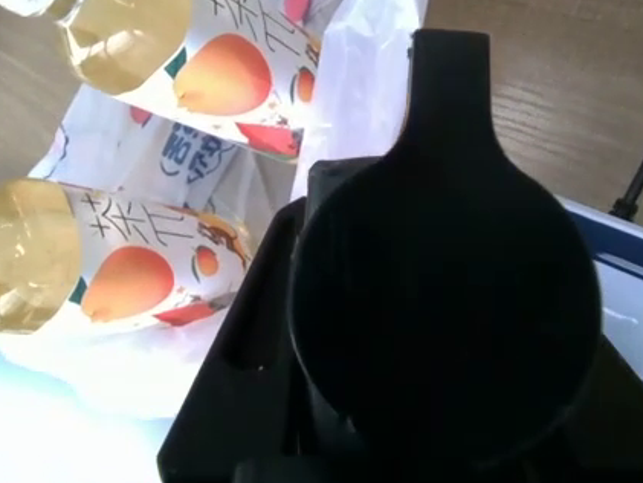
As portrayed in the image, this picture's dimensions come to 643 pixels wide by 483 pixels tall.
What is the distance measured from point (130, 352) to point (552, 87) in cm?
25.1

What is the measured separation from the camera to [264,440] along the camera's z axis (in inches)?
2.78

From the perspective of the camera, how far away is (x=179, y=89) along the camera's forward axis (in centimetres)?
22.1

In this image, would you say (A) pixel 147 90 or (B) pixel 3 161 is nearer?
(A) pixel 147 90

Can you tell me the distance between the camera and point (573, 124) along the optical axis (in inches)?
8.87

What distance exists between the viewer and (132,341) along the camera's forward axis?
27.0 cm

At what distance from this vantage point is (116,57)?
20.0 centimetres

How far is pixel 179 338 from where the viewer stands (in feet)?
0.875

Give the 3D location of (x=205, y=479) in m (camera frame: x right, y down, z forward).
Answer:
(-0.015, 0.032, 0.068)

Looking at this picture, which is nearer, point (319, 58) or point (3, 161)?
point (319, 58)

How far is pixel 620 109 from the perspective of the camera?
214mm

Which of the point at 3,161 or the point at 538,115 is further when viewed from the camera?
the point at 3,161

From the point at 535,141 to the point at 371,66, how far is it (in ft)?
0.288

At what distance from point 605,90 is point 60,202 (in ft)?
0.818

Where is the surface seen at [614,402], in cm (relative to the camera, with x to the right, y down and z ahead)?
(4.4, 2.4, 7.3)

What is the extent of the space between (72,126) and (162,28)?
0.186 meters

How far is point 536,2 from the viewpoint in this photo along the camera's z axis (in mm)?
238

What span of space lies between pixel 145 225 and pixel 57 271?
0.157ft

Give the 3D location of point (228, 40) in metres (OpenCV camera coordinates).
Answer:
(-0.040, -0.088, 0.218)

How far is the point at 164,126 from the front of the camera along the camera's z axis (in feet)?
1.218

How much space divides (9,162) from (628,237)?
0.534 meters
